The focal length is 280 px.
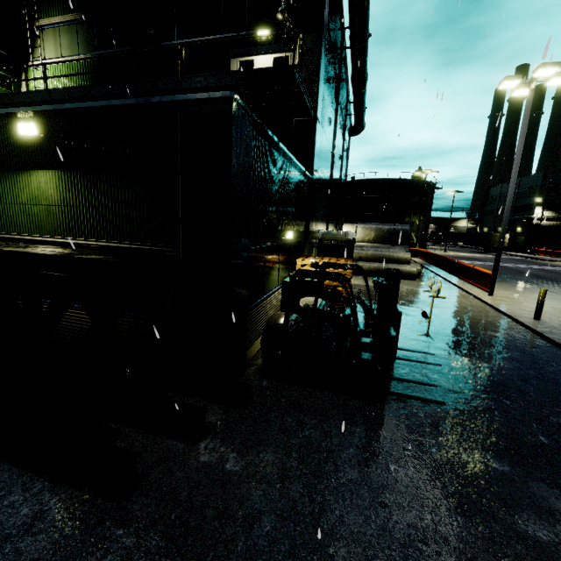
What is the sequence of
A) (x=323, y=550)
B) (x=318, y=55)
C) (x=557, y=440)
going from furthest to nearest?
(x=318, y=55) > (x=557, y=440) > (x=323, y=550)

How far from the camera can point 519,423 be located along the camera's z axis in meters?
4.82

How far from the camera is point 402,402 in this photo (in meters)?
5.24

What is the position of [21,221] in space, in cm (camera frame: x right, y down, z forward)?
(-586, -134, 634)

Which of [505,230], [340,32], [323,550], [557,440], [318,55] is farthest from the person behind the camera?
[340,32]

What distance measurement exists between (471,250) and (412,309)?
61107 millimetres

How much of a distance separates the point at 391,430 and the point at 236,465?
249 cm

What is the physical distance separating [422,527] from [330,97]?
18640 millimetres

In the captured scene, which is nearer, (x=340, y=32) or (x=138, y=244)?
(x=138, y=244)

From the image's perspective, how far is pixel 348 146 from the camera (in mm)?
33281

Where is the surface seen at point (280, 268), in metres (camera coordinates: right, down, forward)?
(-0.02, -0.41, 9.61)

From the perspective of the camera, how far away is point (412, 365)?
670cm

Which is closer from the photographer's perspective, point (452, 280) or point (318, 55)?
point (318, 55)

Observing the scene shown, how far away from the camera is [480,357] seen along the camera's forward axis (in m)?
7.37

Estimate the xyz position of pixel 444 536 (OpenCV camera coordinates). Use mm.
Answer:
(1735, 2706, 2961)

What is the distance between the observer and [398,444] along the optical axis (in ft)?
13.8

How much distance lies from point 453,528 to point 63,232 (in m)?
8.14

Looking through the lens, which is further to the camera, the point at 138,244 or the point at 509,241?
the point at 509,241

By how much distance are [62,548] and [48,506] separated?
0.60 meters

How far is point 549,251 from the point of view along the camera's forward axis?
158 feet

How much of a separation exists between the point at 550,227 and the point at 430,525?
229 ft

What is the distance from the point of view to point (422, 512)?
10.5ft

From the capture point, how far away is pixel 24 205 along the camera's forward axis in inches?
245
